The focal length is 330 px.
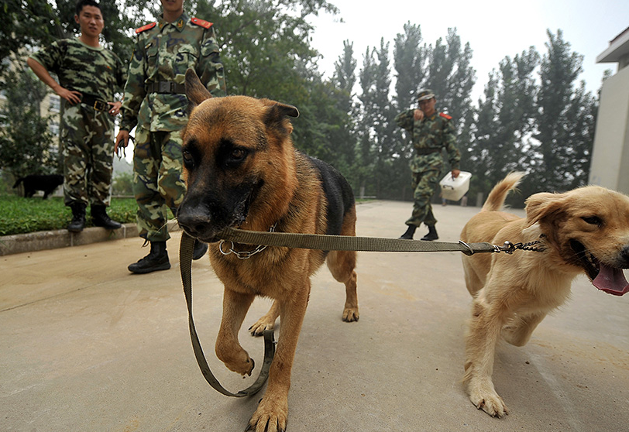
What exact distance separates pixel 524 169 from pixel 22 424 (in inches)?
1395

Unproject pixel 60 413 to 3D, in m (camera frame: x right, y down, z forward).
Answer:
(-1.02, 0.79, 1.32)

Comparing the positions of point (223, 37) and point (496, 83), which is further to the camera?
point (496, 83)

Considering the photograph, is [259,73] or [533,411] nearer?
[533,411]

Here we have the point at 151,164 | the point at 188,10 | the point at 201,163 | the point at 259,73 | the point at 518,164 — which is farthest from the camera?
the point at 518,164

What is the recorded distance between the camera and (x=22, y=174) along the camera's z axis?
1049cm

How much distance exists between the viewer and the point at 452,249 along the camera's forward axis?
67.3 inches

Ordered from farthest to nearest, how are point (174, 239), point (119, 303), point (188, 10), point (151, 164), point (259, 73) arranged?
point (259, 73)
point (188, 10)
point (174, 239)
point (151, 164)
point (119, 303)

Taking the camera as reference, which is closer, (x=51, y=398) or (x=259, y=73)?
(x=51, y=398)

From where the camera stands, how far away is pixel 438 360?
1959mm

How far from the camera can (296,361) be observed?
188 centimetres

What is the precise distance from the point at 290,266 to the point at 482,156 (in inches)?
1387

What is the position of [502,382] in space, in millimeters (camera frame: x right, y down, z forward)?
(992, 883, 1801)

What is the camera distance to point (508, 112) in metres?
31.4

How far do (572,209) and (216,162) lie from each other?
176 centimetres

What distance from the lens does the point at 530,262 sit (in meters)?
1.82

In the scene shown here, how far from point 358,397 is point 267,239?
87 centimetres

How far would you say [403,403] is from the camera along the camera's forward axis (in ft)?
5.04

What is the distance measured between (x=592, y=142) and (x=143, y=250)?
118 ft

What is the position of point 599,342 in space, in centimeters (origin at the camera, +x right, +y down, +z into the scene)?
(191, 85, 229)

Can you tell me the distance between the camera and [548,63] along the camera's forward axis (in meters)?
30.9

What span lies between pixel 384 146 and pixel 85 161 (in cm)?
3291

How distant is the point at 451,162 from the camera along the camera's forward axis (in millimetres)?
6655
